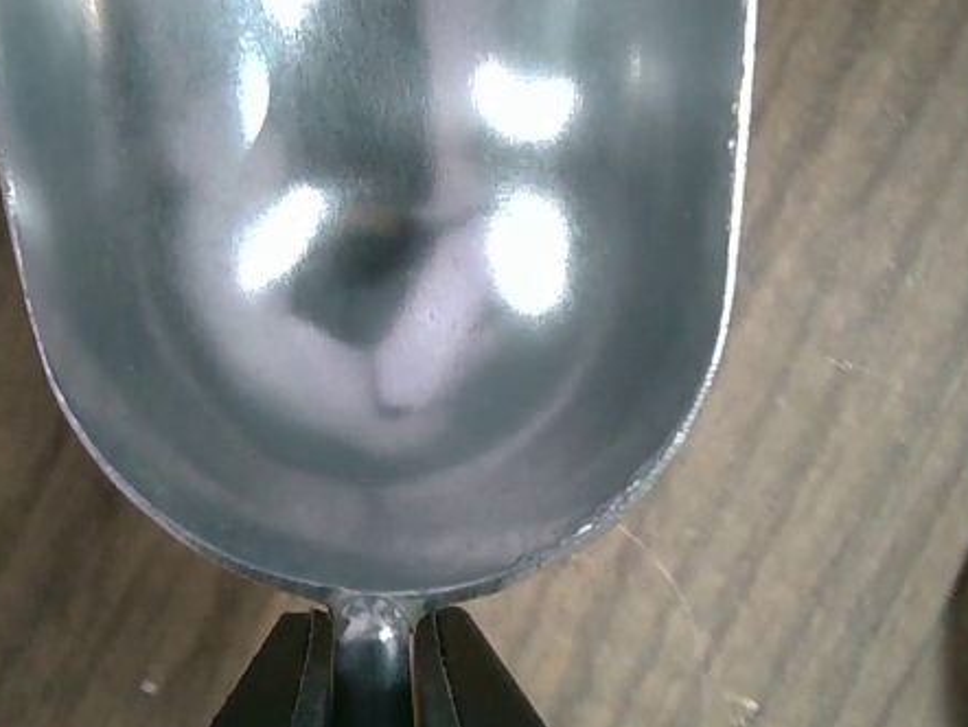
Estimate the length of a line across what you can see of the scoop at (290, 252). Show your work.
Physical size ≈ 9.7 cm
Edge pixels: (16, 252), (734, 252)
Apparent size = 734 - 16 = 718 px
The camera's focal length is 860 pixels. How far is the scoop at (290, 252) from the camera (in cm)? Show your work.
Distance = focal length × physical size / apparent size = 860 × 9.7 / 718 = 11.6 cm
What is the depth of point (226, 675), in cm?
12.5
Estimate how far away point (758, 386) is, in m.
0.130
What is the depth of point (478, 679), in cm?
7.4
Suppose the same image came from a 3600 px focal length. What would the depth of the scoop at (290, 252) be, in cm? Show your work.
Distance = focal length × physical size / apparent size = 3600 × 9.7 / 718 = 48.6 cm
